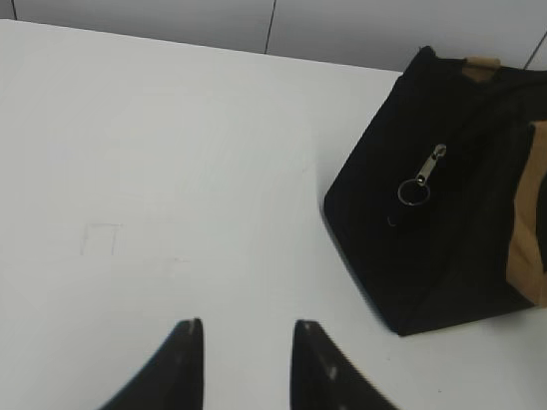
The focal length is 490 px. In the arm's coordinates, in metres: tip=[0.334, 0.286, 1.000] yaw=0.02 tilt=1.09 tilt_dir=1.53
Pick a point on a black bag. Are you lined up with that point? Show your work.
Black bag: pixel (449, 229)
Where the gripper would land, going straight down: below the picture
Gap right in the picture ≈ 0.151 m
Gap up in the picture ≈ 0.161 m
Picture right, in the arm's axes = (cos(yaw), sin(yaw)) = (cos(0.02), sin(0.02)) = (1.000, 0.020)
Picture up, in the arm's axes = (-sin(yaw), cos(yaw)) = (-0.020, 1.000)
Move = gap right · picture right + gap up · picture up = 0.151 · (1.000, 0.020) + 0.161 · (-0.020, 1.000) = (0.148, 0.164) m
Target = tip + move = (0.334, 0.286) + (0.148, 0.164) = (0.482, 0.450) m
Distance to move = √(0.148² + 0.164²) = 0.221 m
Lined up (within 0.02 m)? 0.221 ≥ 0.02, so no
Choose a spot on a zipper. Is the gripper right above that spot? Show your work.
Zipper: pixel (420, 180)
Where the gripper would land, going straight down: below the picture
Gap right in the picture ≈ 0.137 m
Gap up in the picture ≈ 0.199 m
Picture right, in the arm's axes = (cos(yaw), sin(yaw)) = (cos(0.02), sin(0.02)) = (1.000, 0.020)
Picture up, in the arm's axes = (-sin(yaw), cos(yaw)) = (-0.020, 1.000)
Move = gap right · picture right + gap up · picture up = 0.137 · (1.000, 0.020) + 0.199 · (-0.020, 1.000) = (0.133, 0.202) m
Target = tip + move = (0.334, 0.286) + (0.133, 0.202) = (0.467, 0.488) m
Distance to move = √(0.133² + 0.202²) = 0.242 m
Lined up (within 0.02 m)? 0.242 ≥ 0.02, so no
